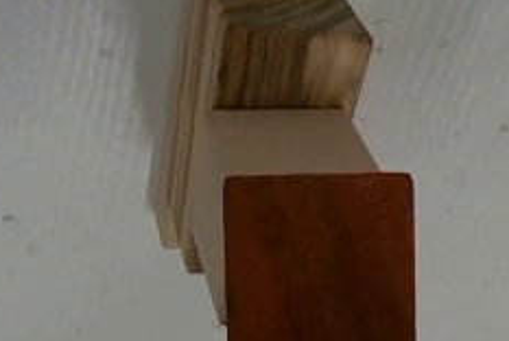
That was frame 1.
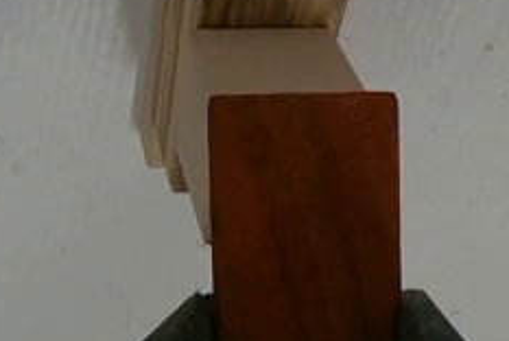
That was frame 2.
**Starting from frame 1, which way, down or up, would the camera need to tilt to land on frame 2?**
down

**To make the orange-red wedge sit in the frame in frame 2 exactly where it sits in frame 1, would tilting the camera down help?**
no

